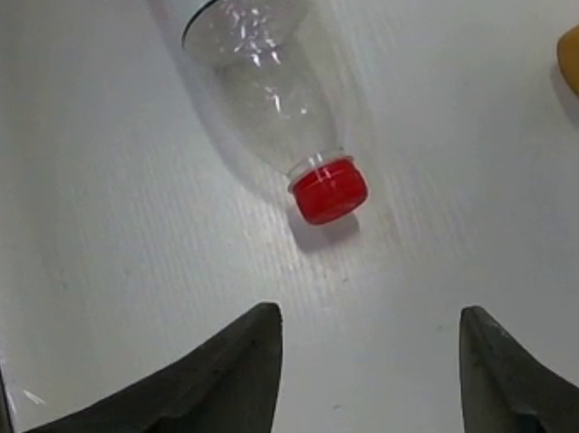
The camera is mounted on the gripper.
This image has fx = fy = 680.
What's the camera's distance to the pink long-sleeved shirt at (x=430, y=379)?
Pink long-sleeved shirt not found.
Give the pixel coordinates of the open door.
Not visible.
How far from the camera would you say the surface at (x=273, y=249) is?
32.8 cm.
